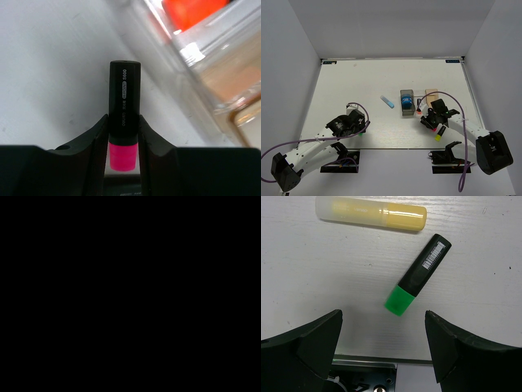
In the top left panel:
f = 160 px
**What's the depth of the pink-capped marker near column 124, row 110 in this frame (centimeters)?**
approx. 12.5 cm

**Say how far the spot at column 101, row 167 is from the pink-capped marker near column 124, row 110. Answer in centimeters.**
approx. 4.6 cm

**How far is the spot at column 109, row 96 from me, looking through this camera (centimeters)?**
approx. 12.6 cm

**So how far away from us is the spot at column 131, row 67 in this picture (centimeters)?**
approx. 11.8 cm

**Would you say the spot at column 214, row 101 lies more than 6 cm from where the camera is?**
yes

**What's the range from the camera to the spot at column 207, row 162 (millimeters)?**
approx. 32 mm

